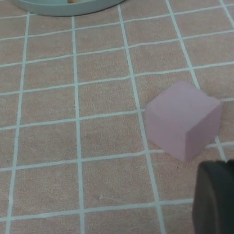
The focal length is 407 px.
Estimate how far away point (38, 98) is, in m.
0.343
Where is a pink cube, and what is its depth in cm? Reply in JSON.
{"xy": [183, 117], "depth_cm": 25.6}
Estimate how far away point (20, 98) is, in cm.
34.8
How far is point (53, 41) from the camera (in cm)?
39.7
